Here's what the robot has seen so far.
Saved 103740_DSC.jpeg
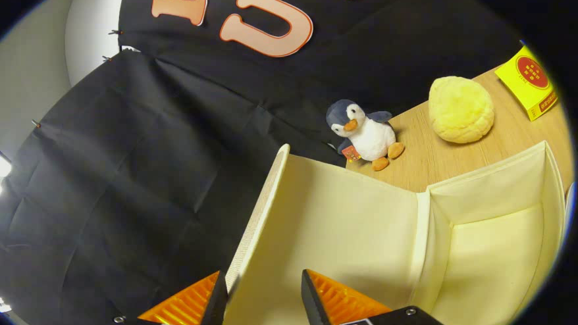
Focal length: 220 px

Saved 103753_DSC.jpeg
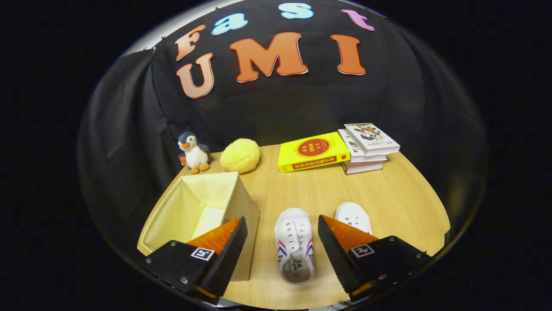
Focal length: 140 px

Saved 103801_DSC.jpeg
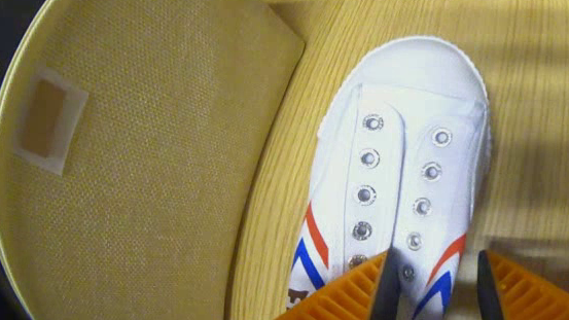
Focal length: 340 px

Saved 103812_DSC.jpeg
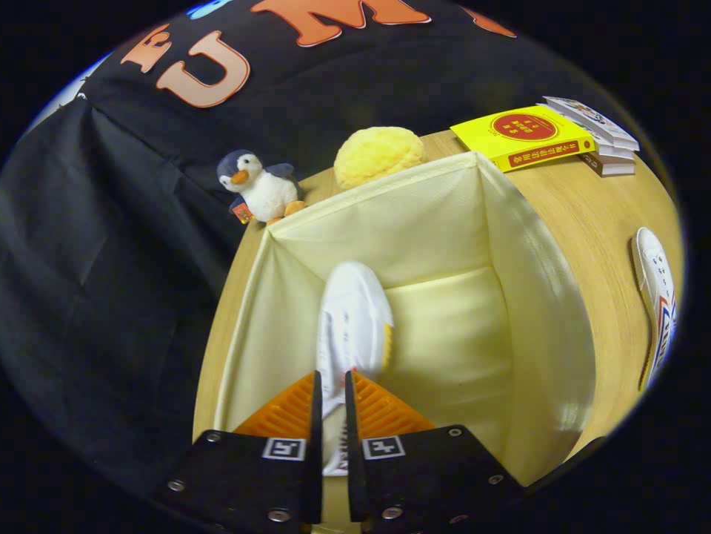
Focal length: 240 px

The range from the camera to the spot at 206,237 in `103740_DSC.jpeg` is 689 millimetres.
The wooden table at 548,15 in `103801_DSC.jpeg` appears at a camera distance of 152 millimetres.
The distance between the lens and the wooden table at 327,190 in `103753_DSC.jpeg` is 400 millimetres.
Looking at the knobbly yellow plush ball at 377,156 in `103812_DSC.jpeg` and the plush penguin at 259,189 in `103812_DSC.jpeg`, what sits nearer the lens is the knobbly yellow plush ball.
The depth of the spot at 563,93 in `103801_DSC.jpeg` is 138 millimetres.
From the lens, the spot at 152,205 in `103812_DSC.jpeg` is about 598 millimetres away.
